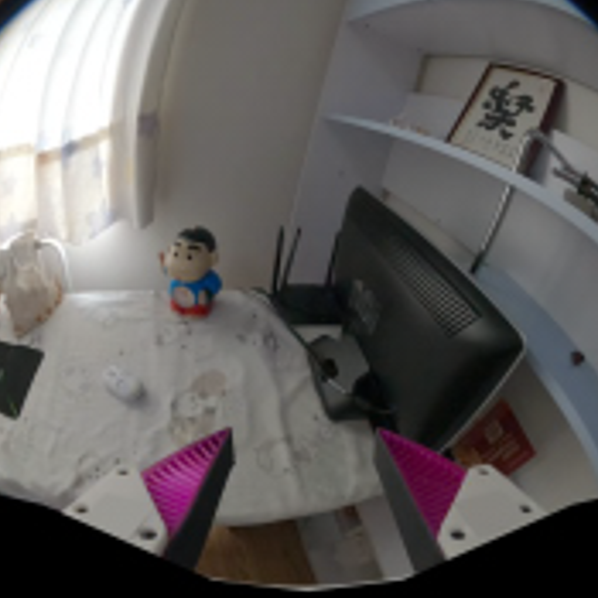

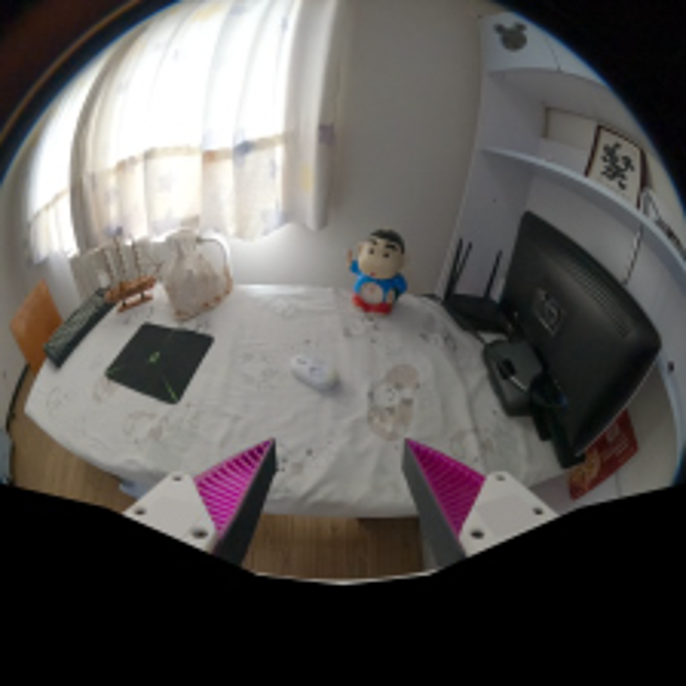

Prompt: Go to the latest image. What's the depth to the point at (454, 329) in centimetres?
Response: approximately 72.6 centimeters

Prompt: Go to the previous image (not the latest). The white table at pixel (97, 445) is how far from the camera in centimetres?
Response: approximately 40.5 centimeters

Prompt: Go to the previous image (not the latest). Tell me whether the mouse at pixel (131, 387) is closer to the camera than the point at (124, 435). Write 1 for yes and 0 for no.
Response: 0

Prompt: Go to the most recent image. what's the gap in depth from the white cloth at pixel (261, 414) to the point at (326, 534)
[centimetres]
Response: approximately 47.4 centimeters

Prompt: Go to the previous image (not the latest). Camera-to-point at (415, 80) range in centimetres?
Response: approximately 74.3 centimeters

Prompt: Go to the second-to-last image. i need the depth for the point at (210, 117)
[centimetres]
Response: approximately 75.4 centimeters

